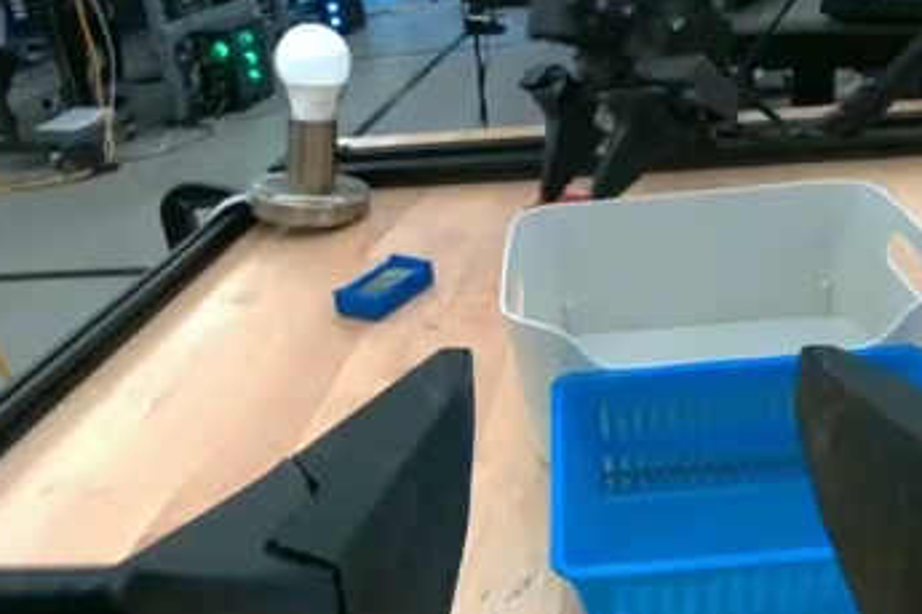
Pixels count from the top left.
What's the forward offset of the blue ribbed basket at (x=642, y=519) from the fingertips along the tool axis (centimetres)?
19.2
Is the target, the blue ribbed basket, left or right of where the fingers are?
right
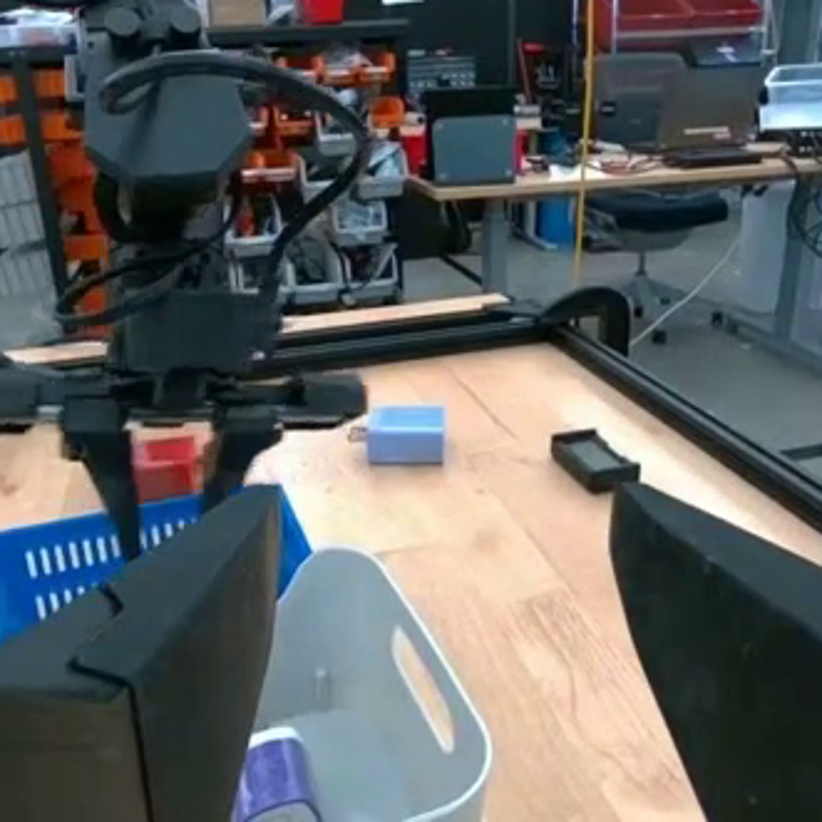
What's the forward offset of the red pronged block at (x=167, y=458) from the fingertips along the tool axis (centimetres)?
38.2
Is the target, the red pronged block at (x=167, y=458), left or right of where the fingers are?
left
